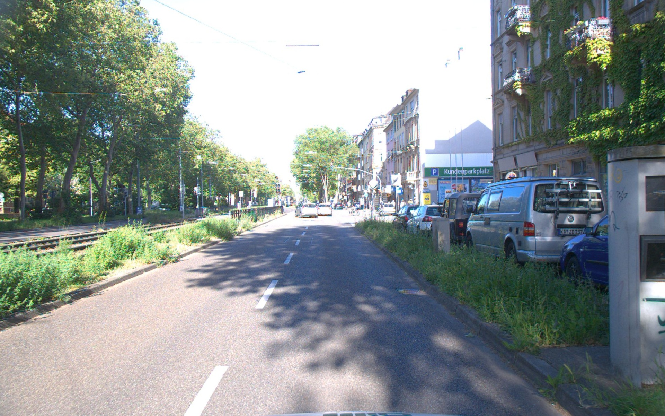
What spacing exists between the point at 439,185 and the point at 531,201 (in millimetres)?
54214

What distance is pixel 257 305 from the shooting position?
849 cm

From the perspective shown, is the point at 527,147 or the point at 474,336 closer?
the point at 474,336

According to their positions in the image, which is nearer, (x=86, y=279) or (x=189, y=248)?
(x=86, y=279)

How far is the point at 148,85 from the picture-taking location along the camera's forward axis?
144ft

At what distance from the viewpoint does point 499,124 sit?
3803 centimetres

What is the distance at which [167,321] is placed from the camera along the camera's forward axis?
23.9 ft

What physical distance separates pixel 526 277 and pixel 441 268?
11.4 ft

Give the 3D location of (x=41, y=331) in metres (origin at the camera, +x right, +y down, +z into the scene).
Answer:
(-3.54, 1.44, 6.67)

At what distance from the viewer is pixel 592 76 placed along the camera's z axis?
2493 cm

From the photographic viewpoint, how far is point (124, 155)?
63.7 meters

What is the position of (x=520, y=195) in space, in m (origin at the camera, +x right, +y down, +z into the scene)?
(3.93, -0.19, 12.03)

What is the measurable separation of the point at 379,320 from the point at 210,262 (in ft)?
26.1

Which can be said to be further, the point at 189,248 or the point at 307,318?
the point at 189,248

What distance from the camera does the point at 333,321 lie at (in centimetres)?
743

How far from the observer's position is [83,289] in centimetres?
910

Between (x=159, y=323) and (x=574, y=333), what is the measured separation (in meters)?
4.90

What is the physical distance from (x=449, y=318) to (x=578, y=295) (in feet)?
5.79

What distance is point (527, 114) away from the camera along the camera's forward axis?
32827 mm

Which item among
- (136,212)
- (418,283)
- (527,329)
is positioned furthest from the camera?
(136,212)

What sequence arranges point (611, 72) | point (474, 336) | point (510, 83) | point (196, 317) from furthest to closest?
point (510, 83) > point (611, 72) > point (196, 317) > point (474, 336)

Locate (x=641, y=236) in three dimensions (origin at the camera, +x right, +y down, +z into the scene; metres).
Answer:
(2.32, 0.23, 4.28)

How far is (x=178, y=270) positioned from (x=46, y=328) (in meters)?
5.91
